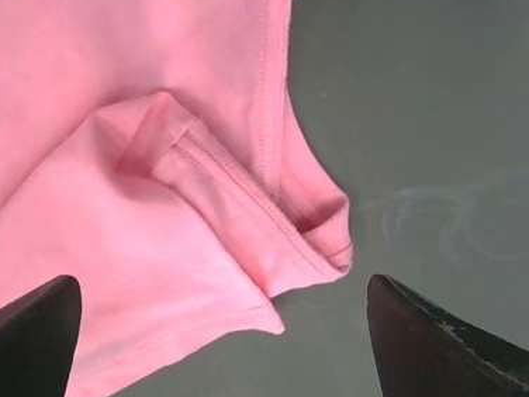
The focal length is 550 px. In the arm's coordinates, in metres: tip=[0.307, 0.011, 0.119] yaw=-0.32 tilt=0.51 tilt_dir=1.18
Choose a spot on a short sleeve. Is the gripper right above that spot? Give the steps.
Short sleeve: pixel (208, 207)
Going straight down, the gripper lands at: (217, 186)
Error right in the picture ~ -0.003 m
Error up in the picture ~ -0.009 m
Picture right, in the arm's axes = (cos(yaw), sin(yaw)) = (cos(-0.32), sin(-0.32)) = (0.949, -0.315)
Picture up, in the arm's axes = (-sin(yaw), cos(yaw)) = (0.315, 0.949)
Move = error right * picture right + error up * picture up = -0.003 * (0.949, -0.315) + (-0.009) * (0.315, 0.949) = (-0.006, -0.008) m
New position = tip + move = (0.307, 0.011) + (-0.006, -0.008) = (0.301, 0.003) m
Length of the move = sqrt((-0.006)**2 + (-0.008)**2) = 0.010 m
Lined up (within 0.02 m)? 0.010 < 0.02, so yes
